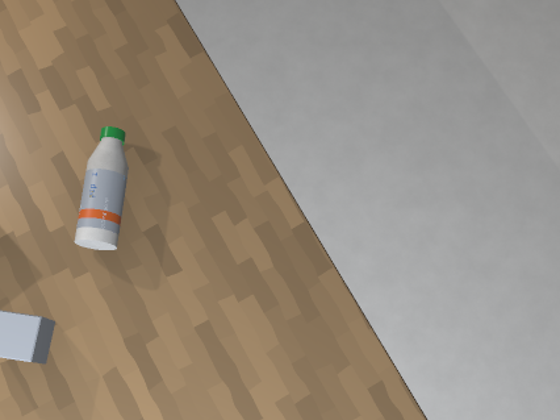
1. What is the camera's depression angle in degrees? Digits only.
72
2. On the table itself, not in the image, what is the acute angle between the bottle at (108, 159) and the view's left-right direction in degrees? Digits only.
85
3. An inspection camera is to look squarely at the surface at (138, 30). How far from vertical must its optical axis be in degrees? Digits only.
0
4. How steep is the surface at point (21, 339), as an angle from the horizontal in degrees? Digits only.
0
